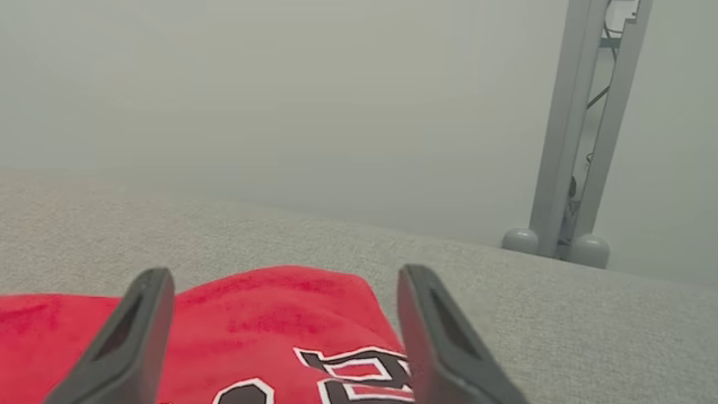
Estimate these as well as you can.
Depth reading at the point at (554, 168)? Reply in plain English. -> The depth is 64.5 cm.
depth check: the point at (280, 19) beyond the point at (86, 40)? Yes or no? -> No
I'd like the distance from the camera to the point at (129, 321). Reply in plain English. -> It's about 8.6 cm away.
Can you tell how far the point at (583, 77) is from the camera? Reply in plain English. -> That's 59.9 cm.
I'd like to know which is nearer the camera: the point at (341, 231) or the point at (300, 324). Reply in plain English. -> Pretty sure it's the point at (300, 324).
